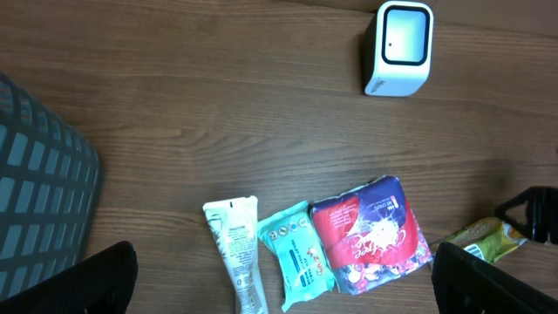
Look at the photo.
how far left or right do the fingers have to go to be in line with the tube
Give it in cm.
6.4 left
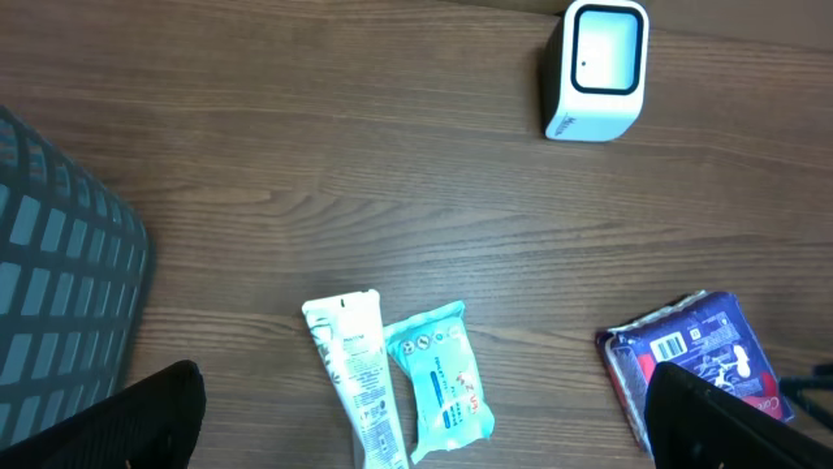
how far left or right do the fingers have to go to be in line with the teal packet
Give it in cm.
0.7 right
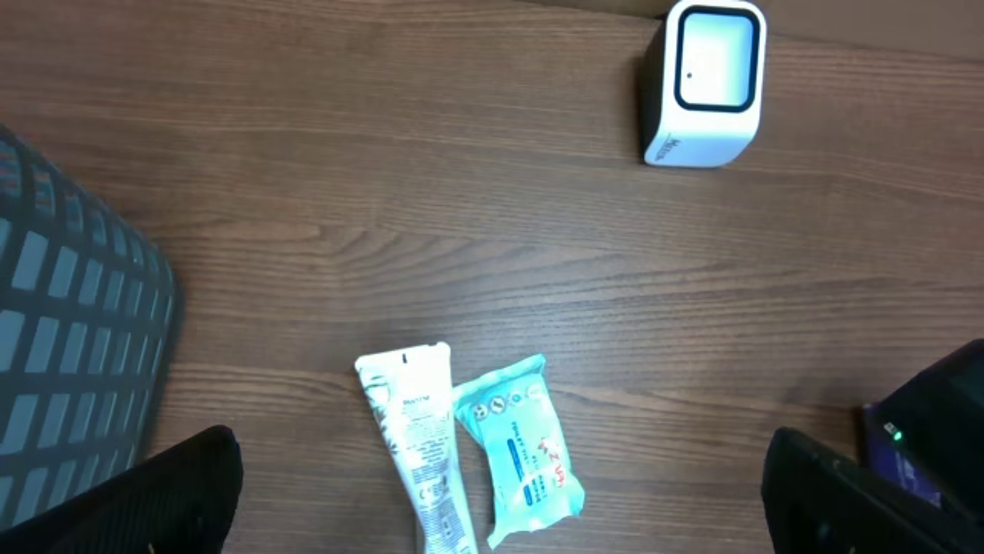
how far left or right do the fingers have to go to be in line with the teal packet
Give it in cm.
0.7 right
